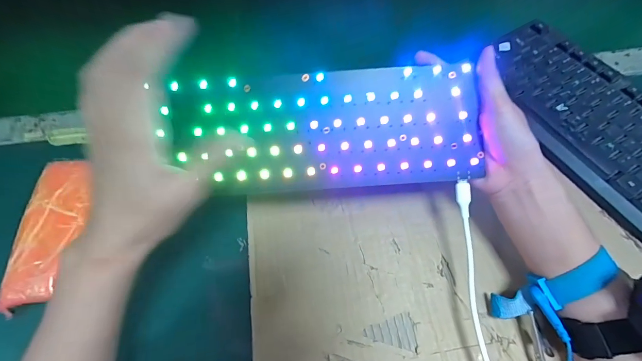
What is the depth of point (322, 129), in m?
0.249
